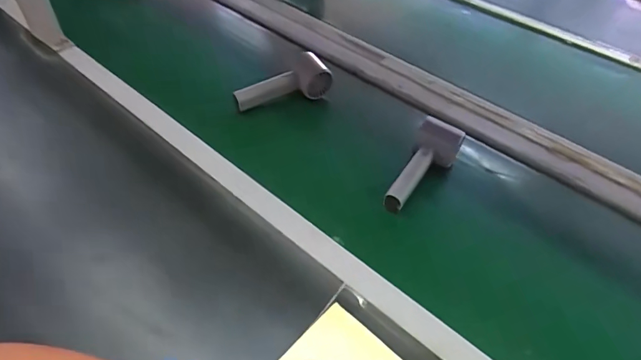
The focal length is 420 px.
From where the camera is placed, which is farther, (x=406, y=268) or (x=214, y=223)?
(x=406, y=268)

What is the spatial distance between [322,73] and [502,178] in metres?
0.314

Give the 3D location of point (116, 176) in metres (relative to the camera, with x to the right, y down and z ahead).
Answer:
(-0.295, -0.005, 0.606)

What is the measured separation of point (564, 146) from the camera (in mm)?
621

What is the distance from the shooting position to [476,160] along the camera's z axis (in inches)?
23.52

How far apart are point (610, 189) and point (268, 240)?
485 millimetres

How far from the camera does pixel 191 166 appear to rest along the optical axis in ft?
1.822

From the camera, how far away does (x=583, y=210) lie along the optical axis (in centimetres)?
59.5

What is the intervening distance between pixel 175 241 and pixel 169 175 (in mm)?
90

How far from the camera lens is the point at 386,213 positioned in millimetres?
565

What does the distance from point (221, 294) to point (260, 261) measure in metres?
0.069

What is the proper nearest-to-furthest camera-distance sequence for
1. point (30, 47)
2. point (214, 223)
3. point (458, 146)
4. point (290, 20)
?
point (214, 223), point (458, 146), point (30, 47), point (290, 20)

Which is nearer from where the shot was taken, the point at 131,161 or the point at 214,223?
the point at 214,223

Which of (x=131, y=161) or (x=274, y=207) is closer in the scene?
(x=274, y=207)

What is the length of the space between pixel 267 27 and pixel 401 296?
0.632m

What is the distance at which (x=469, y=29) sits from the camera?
1.536 m

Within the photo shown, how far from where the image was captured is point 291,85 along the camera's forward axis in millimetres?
664

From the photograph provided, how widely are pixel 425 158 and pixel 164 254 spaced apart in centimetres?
36.9

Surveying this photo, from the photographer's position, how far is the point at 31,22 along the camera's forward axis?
71.5 cm

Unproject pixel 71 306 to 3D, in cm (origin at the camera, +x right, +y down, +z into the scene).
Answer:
(-31.7, 16.0, 53.1)

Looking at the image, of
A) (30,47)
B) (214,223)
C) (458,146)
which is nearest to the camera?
(214,223)

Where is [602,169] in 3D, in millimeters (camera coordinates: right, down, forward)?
(401, -16, 595)

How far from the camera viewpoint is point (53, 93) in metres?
0.680
